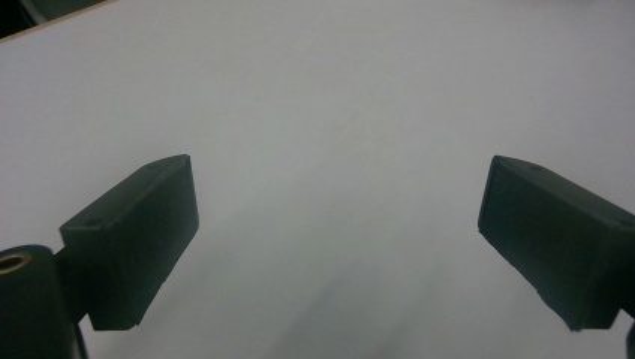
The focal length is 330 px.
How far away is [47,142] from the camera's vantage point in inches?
8.15

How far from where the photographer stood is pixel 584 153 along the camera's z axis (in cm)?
17.7

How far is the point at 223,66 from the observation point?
0.831ft

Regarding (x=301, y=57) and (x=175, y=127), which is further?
(x=301, y=57)

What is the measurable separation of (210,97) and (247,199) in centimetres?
9.8

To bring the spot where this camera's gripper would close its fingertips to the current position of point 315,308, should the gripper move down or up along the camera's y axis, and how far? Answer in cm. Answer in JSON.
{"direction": "down", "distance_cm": 5.1}

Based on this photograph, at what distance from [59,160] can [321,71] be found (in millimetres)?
180

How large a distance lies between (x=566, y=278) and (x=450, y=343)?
0.07 meters

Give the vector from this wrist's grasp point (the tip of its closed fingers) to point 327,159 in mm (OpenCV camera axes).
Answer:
(-4, -14, 73)

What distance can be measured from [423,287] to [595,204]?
0.262ft

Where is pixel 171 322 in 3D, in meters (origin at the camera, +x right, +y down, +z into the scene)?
(-0.059, 0.058, 0.131)

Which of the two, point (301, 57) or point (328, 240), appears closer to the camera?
point (328, 240)

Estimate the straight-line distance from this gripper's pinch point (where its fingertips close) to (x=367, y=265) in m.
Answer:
0.05

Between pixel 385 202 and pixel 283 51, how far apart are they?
16.4cm

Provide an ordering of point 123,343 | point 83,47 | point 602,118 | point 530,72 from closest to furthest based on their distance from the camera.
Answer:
point 123,343 < point 602,118 < point 530,72 < point 83,47

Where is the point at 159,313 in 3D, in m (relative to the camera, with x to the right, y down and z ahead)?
(-0.066, 0.055, 0.134)

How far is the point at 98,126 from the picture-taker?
0.706 ft

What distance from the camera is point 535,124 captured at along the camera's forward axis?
193mm

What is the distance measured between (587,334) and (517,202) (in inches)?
3.27

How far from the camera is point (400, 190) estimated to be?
6.61 inches

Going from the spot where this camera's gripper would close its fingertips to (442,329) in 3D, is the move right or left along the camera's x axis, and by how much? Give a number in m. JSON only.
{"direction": "right", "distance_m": 0.038}

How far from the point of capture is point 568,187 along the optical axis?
0.07m

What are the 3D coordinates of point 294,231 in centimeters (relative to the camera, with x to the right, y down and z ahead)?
(-1.1, 2.5, 15.6)

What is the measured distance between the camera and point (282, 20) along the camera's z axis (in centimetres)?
29.9

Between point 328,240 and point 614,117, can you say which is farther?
point 614,117

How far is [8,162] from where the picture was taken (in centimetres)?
19.7

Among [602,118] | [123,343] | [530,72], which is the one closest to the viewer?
[123,343]
